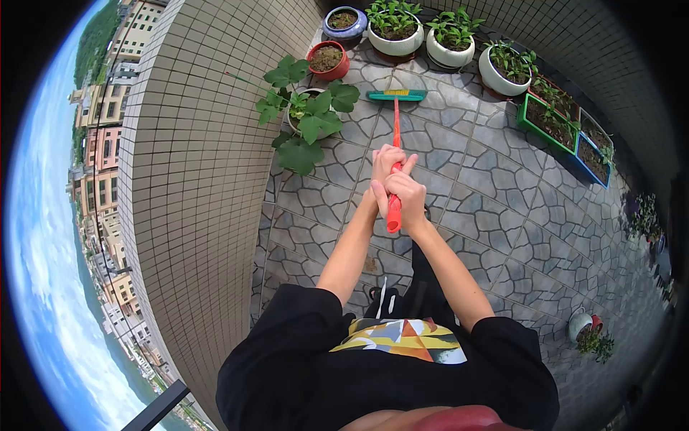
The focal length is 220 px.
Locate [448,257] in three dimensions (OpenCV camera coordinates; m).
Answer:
(0.189, 0.056, 0.392)

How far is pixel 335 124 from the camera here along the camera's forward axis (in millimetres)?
862

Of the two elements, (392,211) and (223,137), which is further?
(223,137)

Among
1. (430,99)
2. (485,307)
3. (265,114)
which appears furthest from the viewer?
(430,99)

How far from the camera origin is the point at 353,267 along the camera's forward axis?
433mm

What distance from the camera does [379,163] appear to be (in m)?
0.48

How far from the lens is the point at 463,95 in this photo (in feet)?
3.52

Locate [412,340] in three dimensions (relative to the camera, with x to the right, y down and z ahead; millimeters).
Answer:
(94, 168, 291)

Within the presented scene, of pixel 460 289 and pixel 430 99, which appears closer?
pixel 460 289

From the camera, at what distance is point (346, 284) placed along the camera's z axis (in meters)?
0.42

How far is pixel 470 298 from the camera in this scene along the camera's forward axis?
0.36 metres

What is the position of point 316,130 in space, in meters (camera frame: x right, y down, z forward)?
(-0.146, -0.426, 0.889)

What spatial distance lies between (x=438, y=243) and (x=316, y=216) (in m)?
1.24

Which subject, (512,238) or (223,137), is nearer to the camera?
(223,137)

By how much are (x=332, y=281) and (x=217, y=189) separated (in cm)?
102.1

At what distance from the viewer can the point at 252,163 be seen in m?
1.28

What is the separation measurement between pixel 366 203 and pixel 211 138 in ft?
2.95

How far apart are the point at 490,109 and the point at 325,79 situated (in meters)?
1.10

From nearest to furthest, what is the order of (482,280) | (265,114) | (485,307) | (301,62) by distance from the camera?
(485,307), (301,62), (265,114), (482,280)

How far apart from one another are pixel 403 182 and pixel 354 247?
0.16 m

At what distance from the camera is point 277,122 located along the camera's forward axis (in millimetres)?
1343

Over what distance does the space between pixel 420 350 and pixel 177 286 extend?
4.222 feet

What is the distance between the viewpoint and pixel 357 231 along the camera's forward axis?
456 millimetres
